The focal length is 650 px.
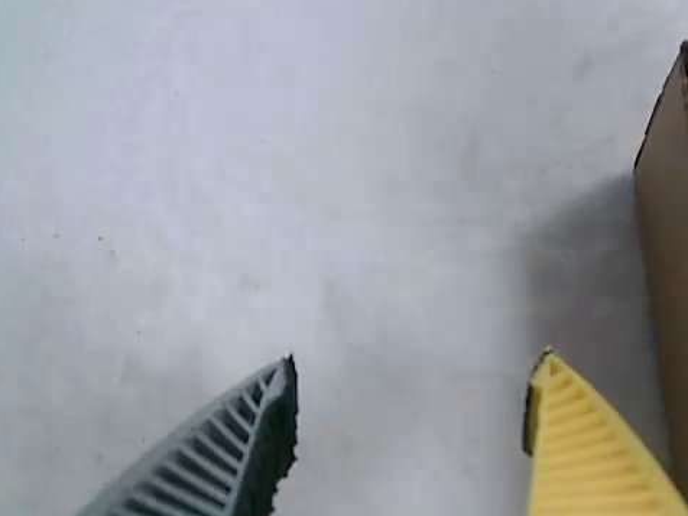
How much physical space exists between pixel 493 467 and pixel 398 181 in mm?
92

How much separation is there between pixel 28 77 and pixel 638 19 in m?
0.230

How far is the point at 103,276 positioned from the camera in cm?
21.1

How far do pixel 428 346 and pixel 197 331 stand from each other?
0.228 feet

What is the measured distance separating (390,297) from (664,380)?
0.247ft

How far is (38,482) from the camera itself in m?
0.183

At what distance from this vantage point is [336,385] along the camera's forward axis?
18.4 centimetres

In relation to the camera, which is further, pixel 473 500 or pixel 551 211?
pixel 551 211

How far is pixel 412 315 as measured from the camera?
19.0cm

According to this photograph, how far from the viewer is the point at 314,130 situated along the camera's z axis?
0.742 ft

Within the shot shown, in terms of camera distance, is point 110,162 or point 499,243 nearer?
point 499,243

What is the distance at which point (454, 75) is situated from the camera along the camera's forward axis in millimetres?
228

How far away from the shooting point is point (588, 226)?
195 millimetres

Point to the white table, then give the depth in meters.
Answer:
[242, 120], 0.233 meters

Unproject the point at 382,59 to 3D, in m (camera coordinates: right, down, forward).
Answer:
(0.014, -0.072, 0.236)

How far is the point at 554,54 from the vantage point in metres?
0.227

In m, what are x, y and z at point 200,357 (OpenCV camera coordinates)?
(-0.043, 0.030, 0.193)

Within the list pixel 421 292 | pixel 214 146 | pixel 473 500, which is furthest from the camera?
pixel 214 146
